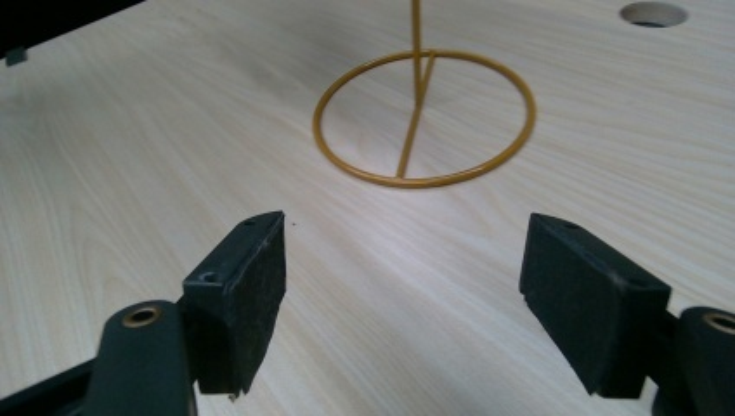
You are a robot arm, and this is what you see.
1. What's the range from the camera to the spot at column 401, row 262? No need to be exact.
The spot at column 401, row 262 sits 8 inches from the camera.
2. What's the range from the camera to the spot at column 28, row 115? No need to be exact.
The spot at column 28, row 115 sits 14 inches from the camera.
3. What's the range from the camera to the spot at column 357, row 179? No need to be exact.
The spot at column 357, row 179 sits 10 inches from the camera.
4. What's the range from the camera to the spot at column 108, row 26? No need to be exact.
The spot at column 108, row 26 sits 20 inches from the camera.
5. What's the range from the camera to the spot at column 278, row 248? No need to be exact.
The spot at column 278, row 248 sits 4 inches from the camera.
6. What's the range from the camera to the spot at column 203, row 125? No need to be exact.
The spot at column 203, row 125 sits 12 inches from the camera.
